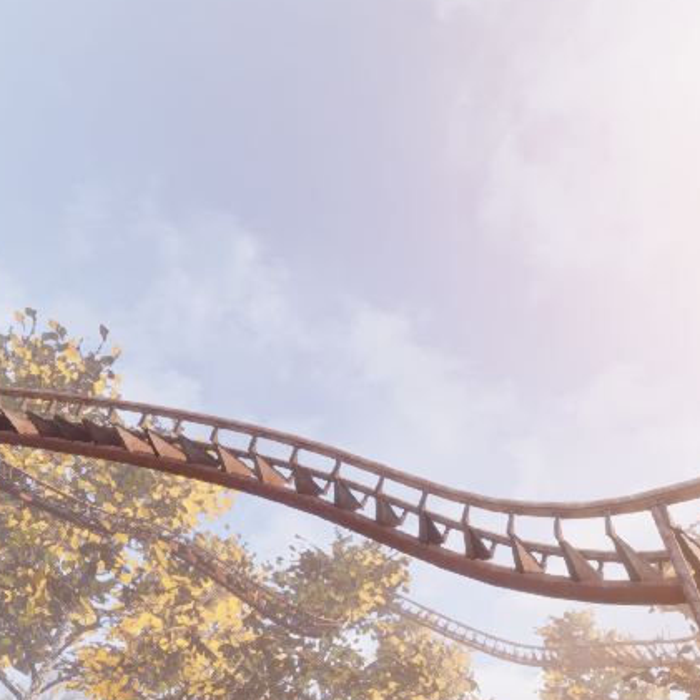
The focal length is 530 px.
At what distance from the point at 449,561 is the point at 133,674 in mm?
42149

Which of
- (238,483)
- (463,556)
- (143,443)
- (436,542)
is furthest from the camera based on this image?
(143,443)

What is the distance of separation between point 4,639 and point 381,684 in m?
26.7

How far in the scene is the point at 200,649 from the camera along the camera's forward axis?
37.4 m

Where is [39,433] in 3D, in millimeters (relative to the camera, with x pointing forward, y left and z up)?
(13228, 7797, -2183)

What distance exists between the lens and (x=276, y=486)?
10.9m

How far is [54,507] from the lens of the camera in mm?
33324

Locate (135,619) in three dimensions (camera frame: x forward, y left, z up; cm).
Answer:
(3562, 1478, -1877)

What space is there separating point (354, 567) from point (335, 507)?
89.8 feet

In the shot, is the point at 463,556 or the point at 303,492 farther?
the point at 303,492

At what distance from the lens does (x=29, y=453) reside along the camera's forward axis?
142 ft

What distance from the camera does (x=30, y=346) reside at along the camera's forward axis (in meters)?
49.0

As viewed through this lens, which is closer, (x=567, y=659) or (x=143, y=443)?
(x=143, y=443)

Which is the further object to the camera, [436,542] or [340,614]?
[340,614]

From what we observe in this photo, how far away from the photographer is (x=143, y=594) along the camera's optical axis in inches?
1449

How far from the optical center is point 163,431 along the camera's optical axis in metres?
53.8

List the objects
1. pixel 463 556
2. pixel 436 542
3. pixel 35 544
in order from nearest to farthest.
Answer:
pixel 463 556 → pixel 436 542 → pixel 35 544

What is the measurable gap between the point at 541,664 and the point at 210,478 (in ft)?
144

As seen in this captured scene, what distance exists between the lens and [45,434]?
43.5 feet

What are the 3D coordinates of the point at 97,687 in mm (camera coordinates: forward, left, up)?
(34863, 17150, -23109)

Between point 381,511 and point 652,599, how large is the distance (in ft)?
14.4

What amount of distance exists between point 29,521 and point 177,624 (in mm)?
14532

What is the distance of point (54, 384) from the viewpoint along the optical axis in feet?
156
